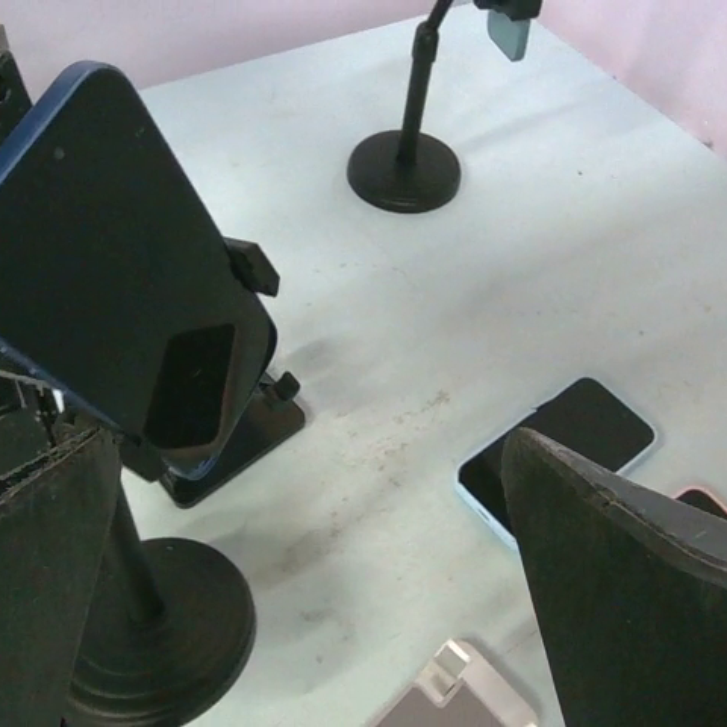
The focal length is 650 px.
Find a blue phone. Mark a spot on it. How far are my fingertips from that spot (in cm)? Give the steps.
Where the fingertips would meet: pixel (306, 443), depth ≈ 14.9 cm
Blue phone: pixel (74, 256), depth ≈ 16.6 cm
Forward = object depth − fingertip depth = 16.6 − 14.9 = 1.7 cm
Right of the fingertips ≈ -5.9 cm
Down from the fingertips ≈ -4.5 cm
Distance = √(forward² + right² + down²) = √(1.7² + (-5.9)² + (-4.5)²) = 7.6 cm
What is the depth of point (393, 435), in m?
0.487
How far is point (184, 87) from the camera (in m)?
0.740
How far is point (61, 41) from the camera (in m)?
0.696
